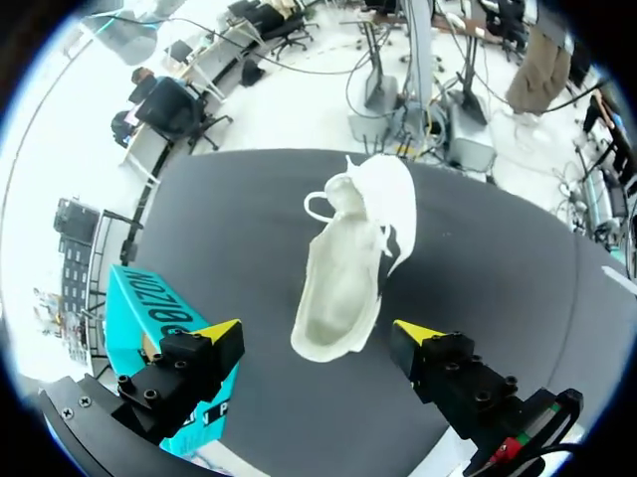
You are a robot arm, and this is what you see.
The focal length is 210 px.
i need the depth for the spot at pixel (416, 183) It's roughly 30.1 cm from the lens.
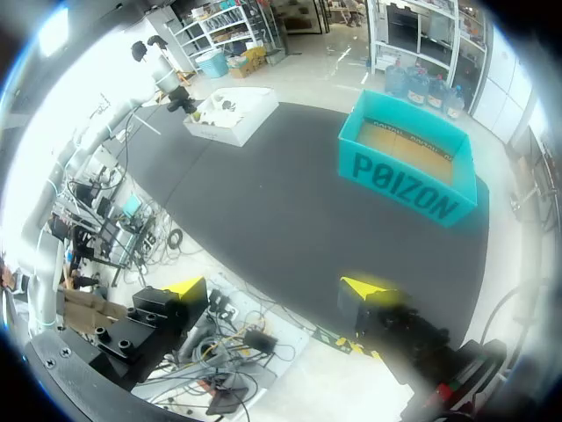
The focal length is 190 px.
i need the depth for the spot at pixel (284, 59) It's roughly 262.8 cm from the lens.
